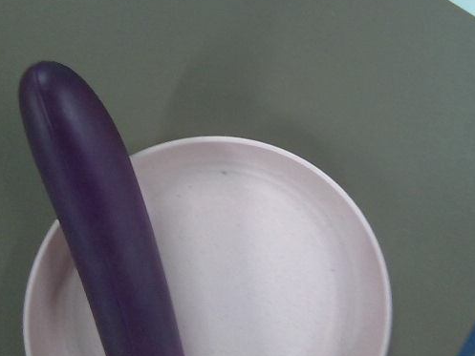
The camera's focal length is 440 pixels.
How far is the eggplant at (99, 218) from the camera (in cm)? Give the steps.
Physical size ≈ 3.9 cm
Endpoints: (63, 232), (143, 203)
Size in the image = sqrt((143 - 63)^2 + (232 - 203)^2) = 85 px
Depth = focal length * physical size / size in the image = 440 * 3.9 / 85 = 20.2 cm
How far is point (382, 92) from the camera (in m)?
0.274
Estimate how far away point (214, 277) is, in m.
0.262
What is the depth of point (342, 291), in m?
0.261
